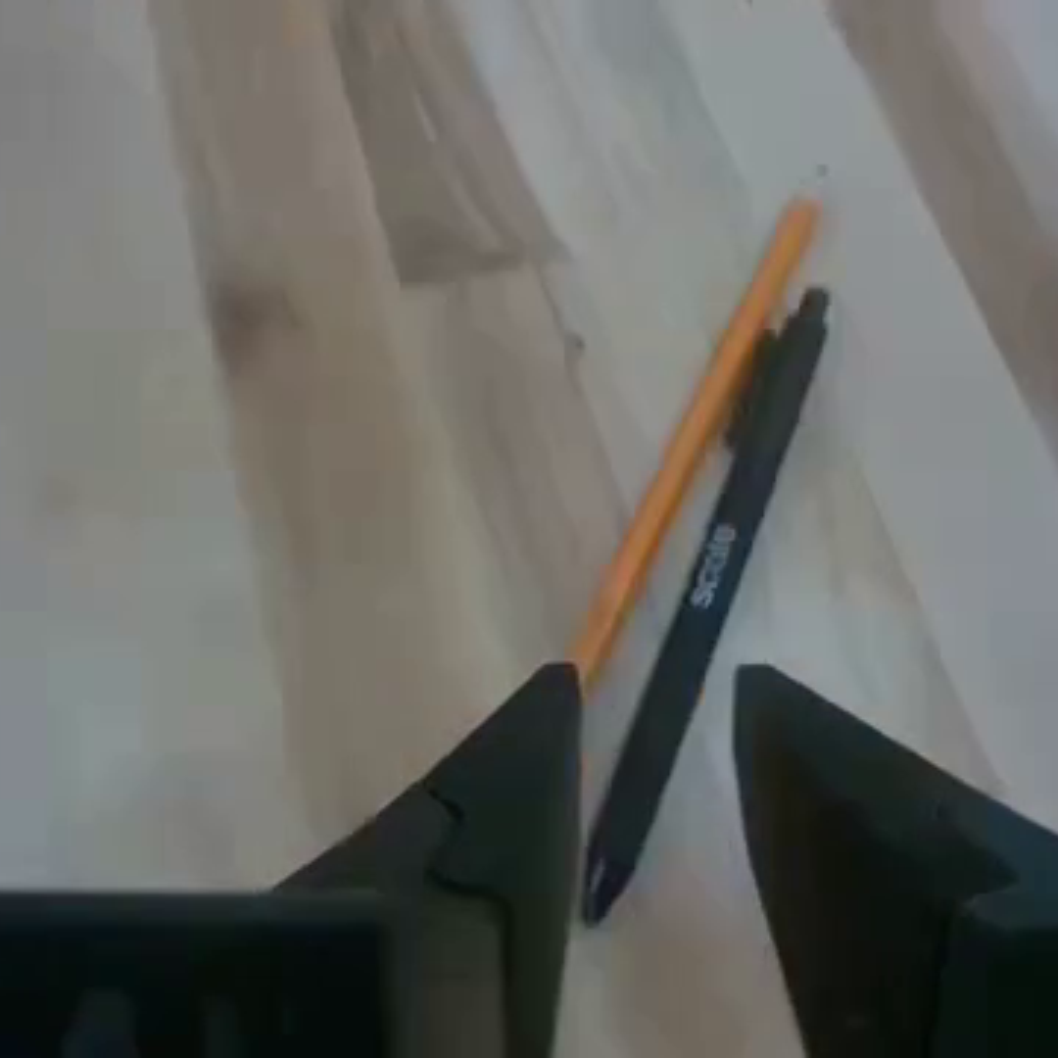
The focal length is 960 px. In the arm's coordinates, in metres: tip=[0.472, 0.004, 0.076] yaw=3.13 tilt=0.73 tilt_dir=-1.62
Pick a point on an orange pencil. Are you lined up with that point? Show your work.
Orange pencil: at (703, 415)
Where the gripper would land if it went straight down: (608, 783)
Error right in the image ≈ 0.022 m
Error up in the image ≈ 0.079 m
Image right, in the arm's axes = (cos(yaw), sin(yaw)) = (cos(3.13), sin(3.13)) = (-1.000, 0.012)
Image up, in the arm's axes = (-sin(yaw), cos(yaw)) = (-0.012, -1.000)
Move = error right × image right + error up × image up = 0.022 × (-1.000, 0.012) + 0.079 × (-0.012, -1.000) = (-0.023, -0.079) m
Target = tip + move = (0.472, 0.004) + (-0.023, -0.079) = (0.449, -0.075) m
Distance to move = √((-0.023)² + (-0.079)²) = 0.082 m
Lined up (within 0.02 m)? 0.082 ≥ 0.02, so no
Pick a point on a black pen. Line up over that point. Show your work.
Black pen: at (789, 354)
Where the gripper would land if it went straight down: (608, 783)
Error right in the image ≈ 0.041 m
Error up in the image ≈ 0.093 m
Image right, in the arm's axes = (cos(yaw), sin(yaw)) = (cos(3.13), sin(3.13)) = (-1.000, 0.012)
Image up, in the arm's axes = (-sin(yaw), cos(yaw)) = (-0.012, -1.000)
Move = error right × image right + error up × image up = 0.041 × (-1.000, 0.012) + 0.093 × (-0.012, -1.000) = (-0.042, -0.093) m
Target = tip + move = (0.472, 0.004) + (-0.042, -0.093) = (0.430, -0.089) m
Distance to move = √((-0.042)² + (-0.093)²) = 0.102 m
Lined up before moving (within 0.02 m)? 0.102 ≥ 0.02, so no
